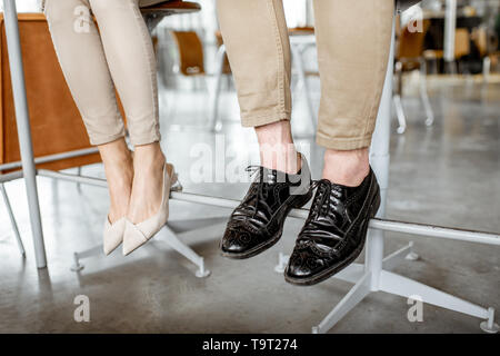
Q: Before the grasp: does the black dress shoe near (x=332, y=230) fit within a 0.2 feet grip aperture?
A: Nope.
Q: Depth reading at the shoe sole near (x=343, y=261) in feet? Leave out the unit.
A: 4.5
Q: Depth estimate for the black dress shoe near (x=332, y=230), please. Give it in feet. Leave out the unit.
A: 4.5
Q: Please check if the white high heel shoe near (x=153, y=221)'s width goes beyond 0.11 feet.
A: Yep.
